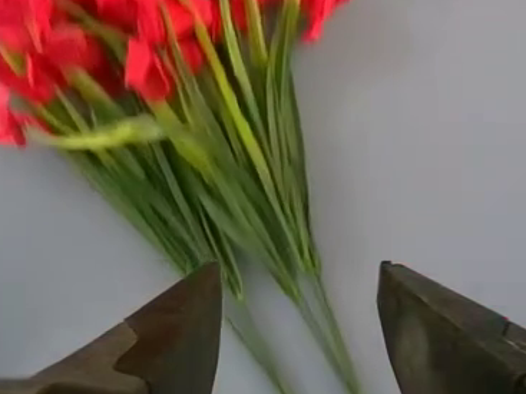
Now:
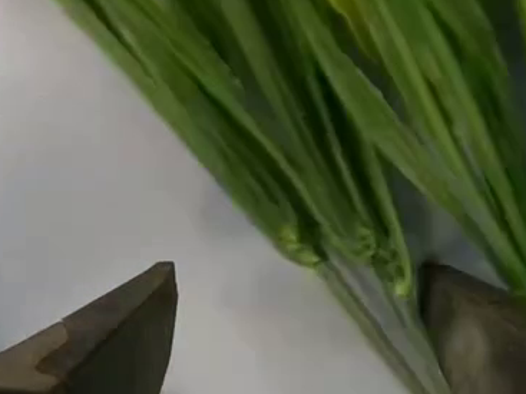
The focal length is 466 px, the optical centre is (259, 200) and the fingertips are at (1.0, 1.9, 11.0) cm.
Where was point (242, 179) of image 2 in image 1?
[166, 246]
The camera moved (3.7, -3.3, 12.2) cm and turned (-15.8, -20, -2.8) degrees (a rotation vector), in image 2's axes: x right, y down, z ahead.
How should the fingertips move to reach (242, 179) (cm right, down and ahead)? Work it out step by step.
In image 1: (166, 246)
Lens distortion: small
With the camera's turn undone = (166, 246) rotated by (15.8, 20, 2.8) degrees = (332, 115)
Shift in x = 332 - 242 = 90 px
Pixels from centre = 332 - 259 = 73 px
Depth = (focal length * move right - pixels from centre * move ahead) / shift = (466 * 3.7 - 73 * 12.2) / 90 = (1724.2 - 890.6) / 90 = 833.6 / 90 = 9.3 cm
Right of the camera = (x - centre x) * depth / focal length = (242 - 259) * 9.3 / 466 = -0.3 cm
Down from the camera = (y - centre y) * depth / focal length = (179 - 200) * 9.3 / 466 = -0.4 cm
Offset = (right, down, depth) - fingertips = (-0.3, -0.4, 9.3) - (1.0, 1.9, 11.0) = (-1.3, -2.3, -1.7) cm
Would closing now pinch that exact spot? no
